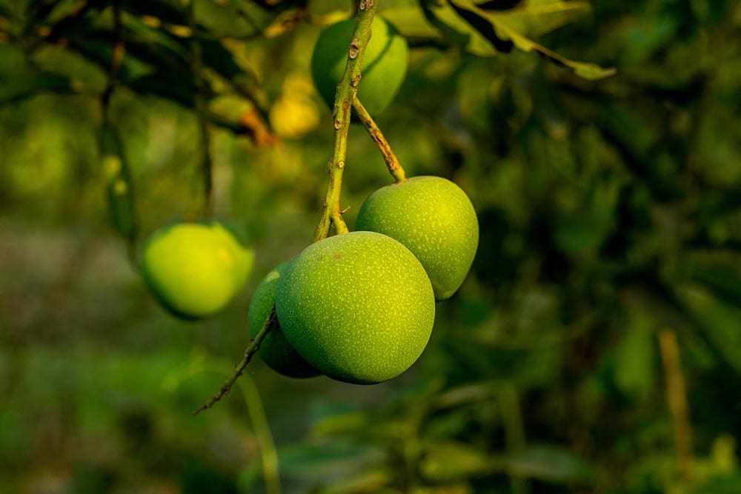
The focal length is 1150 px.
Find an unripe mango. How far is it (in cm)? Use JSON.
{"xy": [357, 307], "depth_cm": 54.7}
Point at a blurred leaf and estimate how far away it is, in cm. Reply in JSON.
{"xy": [118, 186], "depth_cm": 78.2}
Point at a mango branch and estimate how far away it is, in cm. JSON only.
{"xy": [242, 363], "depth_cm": 54.2}
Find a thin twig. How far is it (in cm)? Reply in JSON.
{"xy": [676, 400], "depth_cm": 106.0}
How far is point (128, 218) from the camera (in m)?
0.779
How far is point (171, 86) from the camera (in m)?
0.777
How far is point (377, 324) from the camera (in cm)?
54.7
